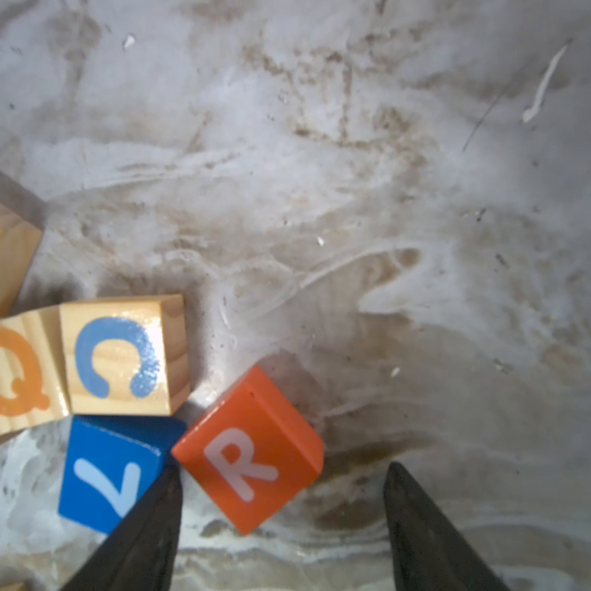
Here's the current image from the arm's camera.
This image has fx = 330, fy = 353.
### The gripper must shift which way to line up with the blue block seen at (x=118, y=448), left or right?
left

